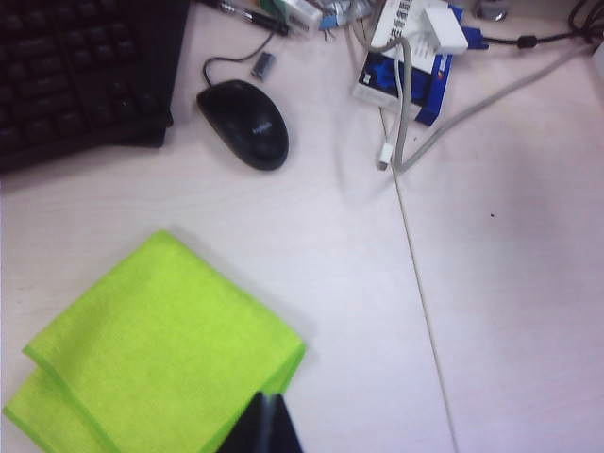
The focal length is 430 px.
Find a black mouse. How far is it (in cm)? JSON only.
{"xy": [243, 124], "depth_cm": 39.9}
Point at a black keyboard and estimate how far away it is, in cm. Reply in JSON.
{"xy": [80, 76], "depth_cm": 37.4}
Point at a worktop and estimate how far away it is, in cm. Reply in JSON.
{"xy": [510, 312], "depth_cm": 40.7}
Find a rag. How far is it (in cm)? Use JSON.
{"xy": [156, 354], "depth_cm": 32.2}
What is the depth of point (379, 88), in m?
0.466
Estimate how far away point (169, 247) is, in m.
0.353
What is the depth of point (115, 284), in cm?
32.7
